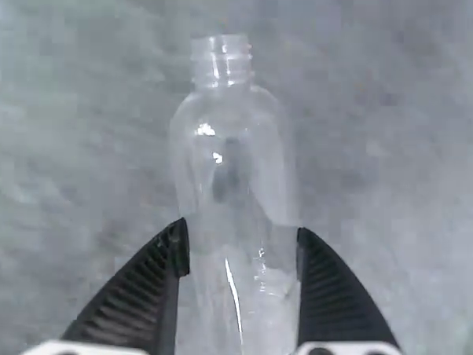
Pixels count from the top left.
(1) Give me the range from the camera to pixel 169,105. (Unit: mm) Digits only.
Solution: 136
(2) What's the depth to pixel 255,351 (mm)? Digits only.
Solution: 153
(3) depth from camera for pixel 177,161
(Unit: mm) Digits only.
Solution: 138
